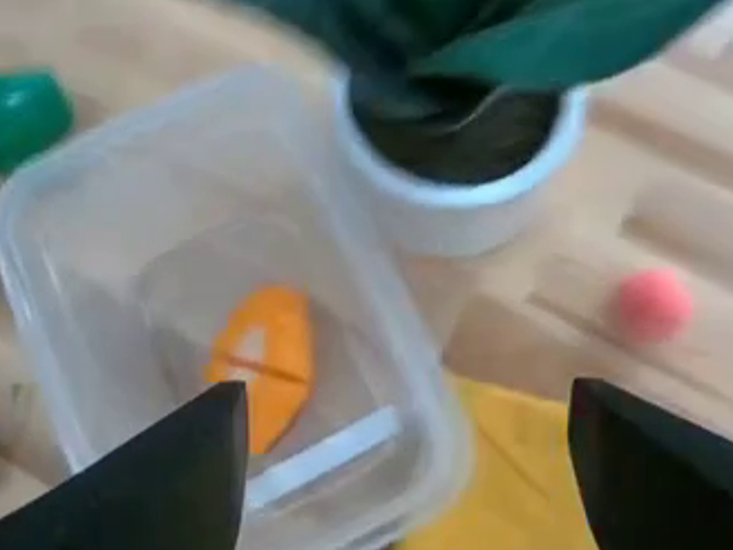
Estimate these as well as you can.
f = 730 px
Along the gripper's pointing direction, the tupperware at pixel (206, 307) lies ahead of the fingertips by 21 cm.
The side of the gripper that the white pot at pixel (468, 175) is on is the right.
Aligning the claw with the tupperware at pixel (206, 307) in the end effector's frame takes 8 cm left and 7 cm down.
